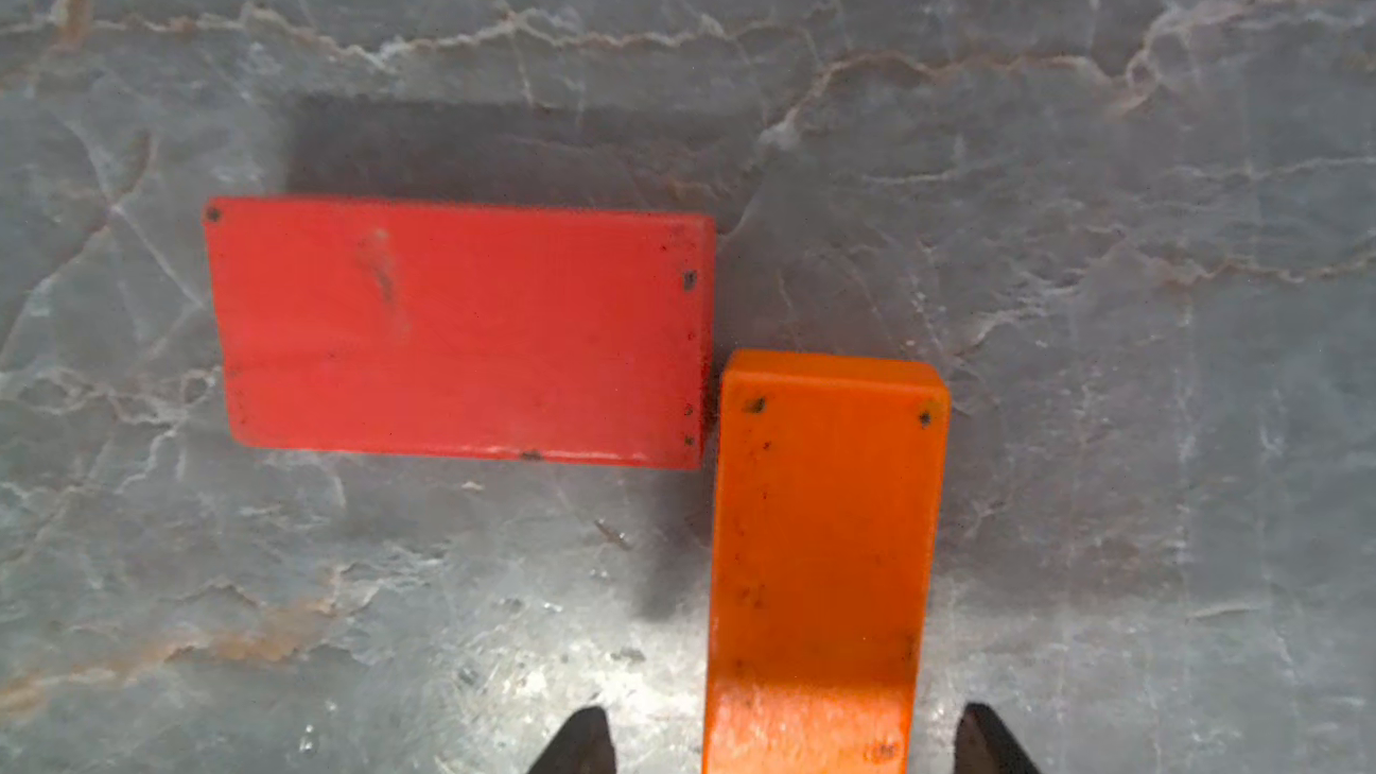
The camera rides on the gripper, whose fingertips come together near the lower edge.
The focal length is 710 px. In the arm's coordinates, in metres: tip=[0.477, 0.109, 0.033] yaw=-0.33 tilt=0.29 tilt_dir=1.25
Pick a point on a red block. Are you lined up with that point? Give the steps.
Red block: pixel (456, 332)
Going straight down, the gripper lands at: (791, 765)
Offset right in the picture ≈ -0.042 m
Offset up in the picture ≈ 0.053 m
Picture right, in the arm's axes = (cos(yaw), sin(yaw)) = (cos(-0.33), sin(-0.33)) = (0.946, -0.324)
Picture up, in the arm's axes = (-sin(yaw), cos(yaw)) = (0.324, 0.946)
Move = offset right × picture right + offset up × picture up = -0.042 × (0.946, -0.324) + 0.053 × (0.324, 0.946) = (-0.023, 0.064) m
Goal = tip + move = (0.477, 0.109) + (-0.023, 0.064) = (0.454, 0.173) m
Length of the move = √((-0.023)² + 0.064²) = 0.068 m
Lined up (within 0.02 m)? 0.068 ≥ 0.02, so no
